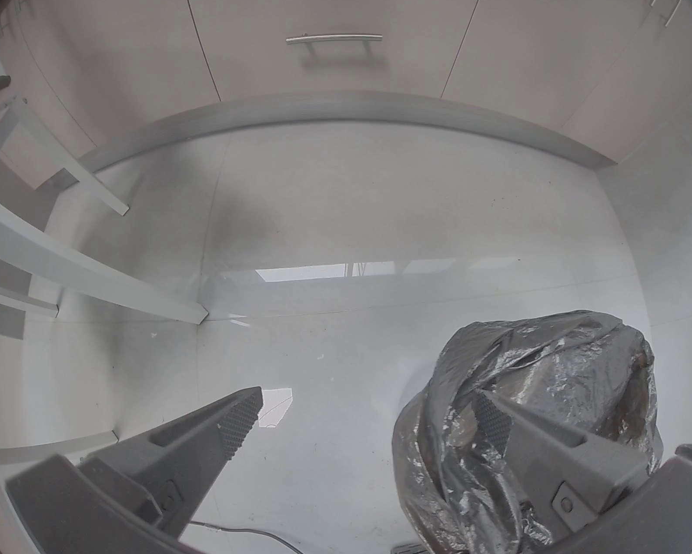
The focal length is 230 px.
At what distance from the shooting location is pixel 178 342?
323 millimetres

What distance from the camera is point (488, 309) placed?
0.354 meters

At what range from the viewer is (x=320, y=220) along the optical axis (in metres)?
0.398

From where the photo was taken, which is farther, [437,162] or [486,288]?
[437,162]

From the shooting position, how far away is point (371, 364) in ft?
1.059

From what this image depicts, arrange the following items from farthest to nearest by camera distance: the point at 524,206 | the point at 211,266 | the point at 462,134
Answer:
the point at 462,134 → the point at 524,206 → the point at 211,266

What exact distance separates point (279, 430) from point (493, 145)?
0.811 meters

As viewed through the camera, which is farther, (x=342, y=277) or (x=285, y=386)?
(x=342, y=277)

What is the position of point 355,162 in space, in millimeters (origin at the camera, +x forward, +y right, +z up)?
(446, 17, 240)

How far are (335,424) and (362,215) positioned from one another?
349 millimetres

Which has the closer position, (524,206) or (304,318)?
(304,318)

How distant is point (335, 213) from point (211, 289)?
25.5 cm

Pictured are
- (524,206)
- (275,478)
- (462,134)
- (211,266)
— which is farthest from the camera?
(462,134)

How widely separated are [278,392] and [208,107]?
565 millimetres

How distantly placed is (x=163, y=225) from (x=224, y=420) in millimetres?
492

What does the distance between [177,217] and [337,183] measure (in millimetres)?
336

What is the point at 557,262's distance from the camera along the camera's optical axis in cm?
39.2

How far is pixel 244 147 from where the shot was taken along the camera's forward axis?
45.7 cm

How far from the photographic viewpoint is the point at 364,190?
422mm

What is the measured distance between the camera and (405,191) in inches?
16.77

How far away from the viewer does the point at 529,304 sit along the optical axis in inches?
14.14

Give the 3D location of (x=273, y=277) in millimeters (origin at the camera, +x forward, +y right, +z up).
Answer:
(363, -119, 0)

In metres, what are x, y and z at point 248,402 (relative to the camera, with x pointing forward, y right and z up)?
(0.085, -0.042, -0.053)
